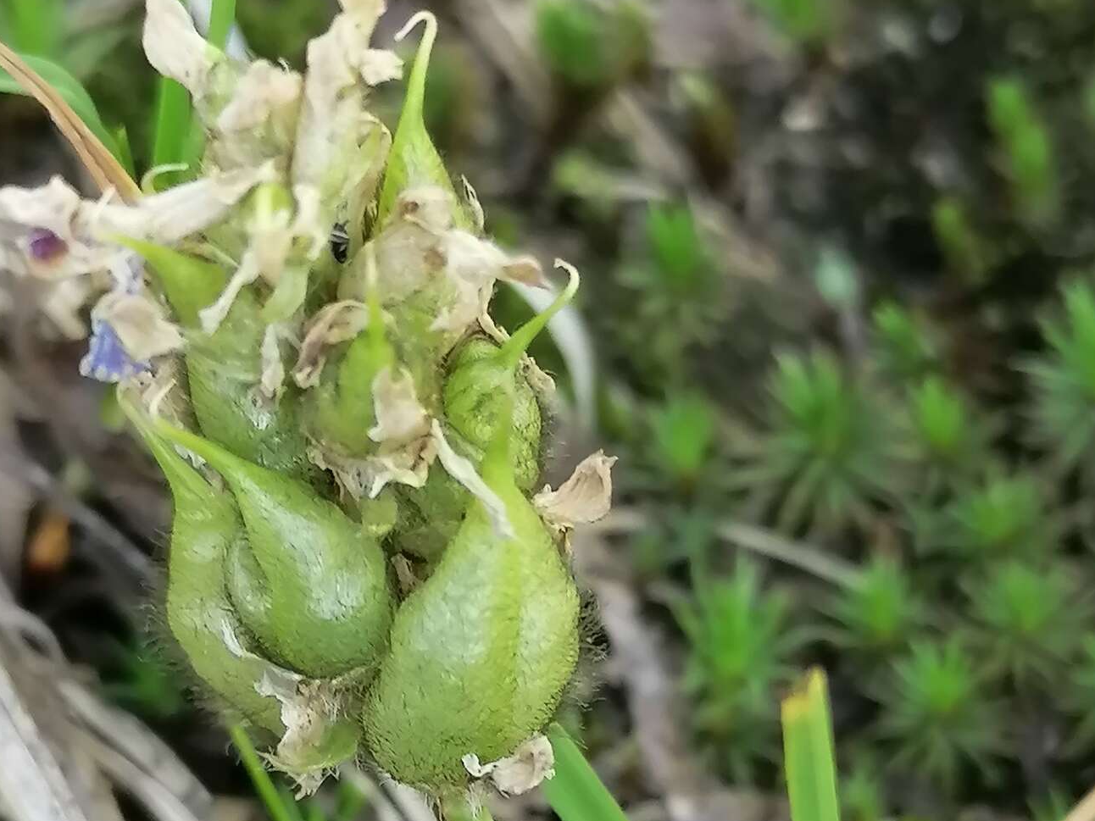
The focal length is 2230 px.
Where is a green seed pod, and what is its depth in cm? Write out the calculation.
Position in the image: (477, 649)
Opposite edges: (418, 784), (536, 513)
Span in the image = √((536 − 418)² + (784 − 513)²) = 296 px
Physical span ≈ 1.4 cm
Distance = focal length × physical span ÷ span in the image = 2230 × 1.4 ÷ 296 = 10.5 cm
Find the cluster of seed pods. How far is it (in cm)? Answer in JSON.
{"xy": [330, 414], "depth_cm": 9.9}
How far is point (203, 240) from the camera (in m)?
0.100
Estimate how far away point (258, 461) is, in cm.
10.4
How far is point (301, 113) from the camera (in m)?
0.099
